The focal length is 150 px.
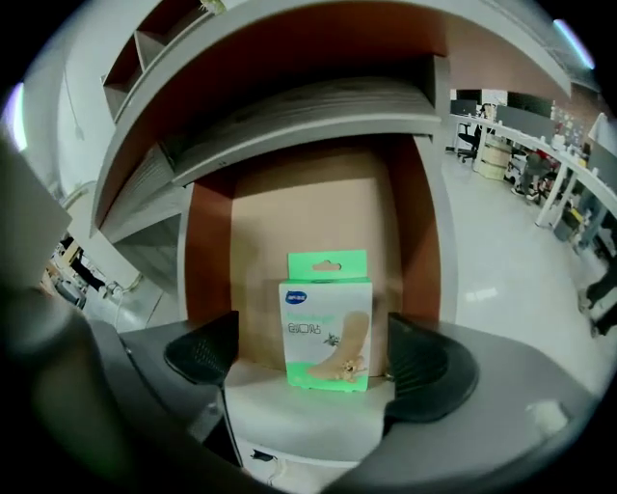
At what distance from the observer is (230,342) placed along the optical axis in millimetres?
61

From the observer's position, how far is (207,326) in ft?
0.160

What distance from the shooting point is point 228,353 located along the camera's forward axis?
0.057 m
